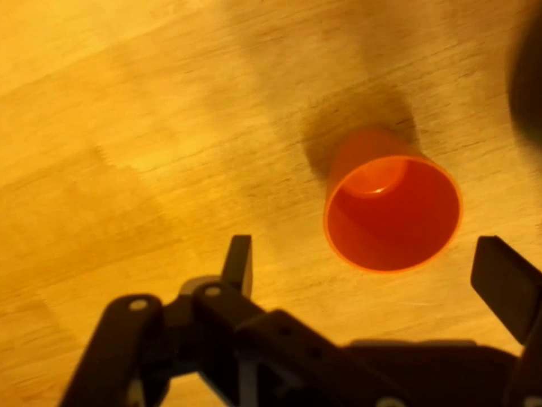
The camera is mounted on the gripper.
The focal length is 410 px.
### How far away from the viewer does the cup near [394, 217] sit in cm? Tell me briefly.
The cup near [394, 217] is at a depth of 28.5 cm.

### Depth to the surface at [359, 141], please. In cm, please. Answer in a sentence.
The surface at [359, 141] appears at a camera distance of 26.9 cm.

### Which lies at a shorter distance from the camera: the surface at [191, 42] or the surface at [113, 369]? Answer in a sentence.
The surface at [191, 42] and the surface at [113, 369] differ in depth, and the closer of them is the surface at [113, 369].

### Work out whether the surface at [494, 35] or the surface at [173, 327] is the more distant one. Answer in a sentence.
Given the surface at [494, 35] and the surface at [173, 327], the farther one from the lens is the surface at [494, 35].

